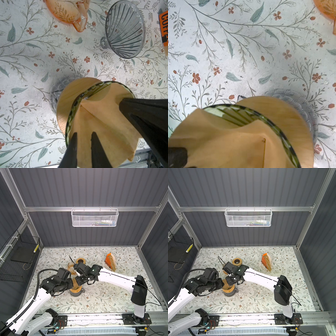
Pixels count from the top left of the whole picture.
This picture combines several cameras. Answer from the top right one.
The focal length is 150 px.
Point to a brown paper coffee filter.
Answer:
(226, 160)

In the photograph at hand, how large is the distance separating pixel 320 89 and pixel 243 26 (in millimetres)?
166

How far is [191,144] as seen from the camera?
11.7 centimetres

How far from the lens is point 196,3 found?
325mm

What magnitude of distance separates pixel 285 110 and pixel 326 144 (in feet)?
0.42

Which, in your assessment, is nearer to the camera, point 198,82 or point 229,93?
point 229,93

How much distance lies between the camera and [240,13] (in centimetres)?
28.4

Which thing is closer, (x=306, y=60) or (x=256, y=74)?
(x=306, y=60)

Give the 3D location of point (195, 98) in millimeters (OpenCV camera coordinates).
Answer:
(-103, 28, 317)

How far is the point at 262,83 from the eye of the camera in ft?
0.85

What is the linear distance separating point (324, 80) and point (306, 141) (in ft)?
0.40

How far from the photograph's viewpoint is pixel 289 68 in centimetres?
24.1

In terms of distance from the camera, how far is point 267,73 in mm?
257

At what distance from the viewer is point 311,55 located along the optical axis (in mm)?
226

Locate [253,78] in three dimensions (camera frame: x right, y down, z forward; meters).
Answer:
(0.005, -0.009, 0.267)

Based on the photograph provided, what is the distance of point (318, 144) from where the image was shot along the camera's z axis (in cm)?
21.4

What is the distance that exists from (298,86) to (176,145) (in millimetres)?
176

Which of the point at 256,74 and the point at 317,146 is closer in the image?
the point at 317,146
